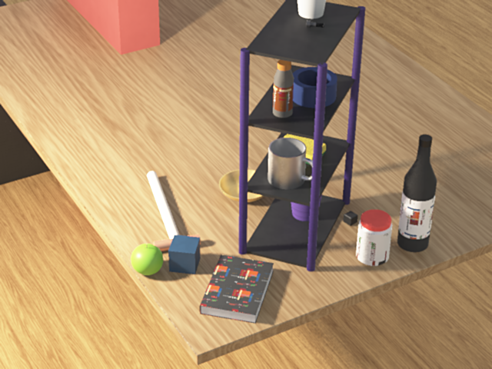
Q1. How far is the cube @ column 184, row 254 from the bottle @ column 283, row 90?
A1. About 1.5 ft

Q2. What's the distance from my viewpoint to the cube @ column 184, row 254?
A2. About 8.3 ft

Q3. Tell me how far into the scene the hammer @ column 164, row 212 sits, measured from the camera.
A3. About 8.9 ft

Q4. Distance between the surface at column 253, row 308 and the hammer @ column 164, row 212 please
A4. About 1.4 ft

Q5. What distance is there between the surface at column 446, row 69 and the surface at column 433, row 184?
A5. About 8.2 ft

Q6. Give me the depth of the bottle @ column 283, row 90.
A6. About 7.9 ft

